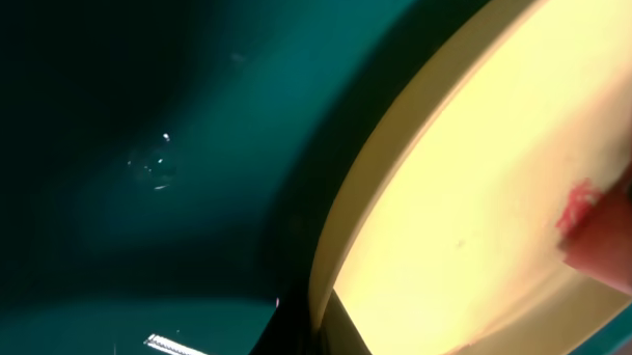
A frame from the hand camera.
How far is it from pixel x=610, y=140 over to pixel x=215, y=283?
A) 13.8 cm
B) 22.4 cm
A)
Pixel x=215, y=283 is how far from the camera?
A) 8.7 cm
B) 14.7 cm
A)
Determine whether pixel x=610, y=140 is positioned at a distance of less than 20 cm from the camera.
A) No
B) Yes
B)
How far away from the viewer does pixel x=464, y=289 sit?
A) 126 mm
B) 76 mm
A)
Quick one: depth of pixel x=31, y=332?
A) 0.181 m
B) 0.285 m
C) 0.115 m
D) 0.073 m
D)
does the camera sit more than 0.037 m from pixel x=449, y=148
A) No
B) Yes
B)
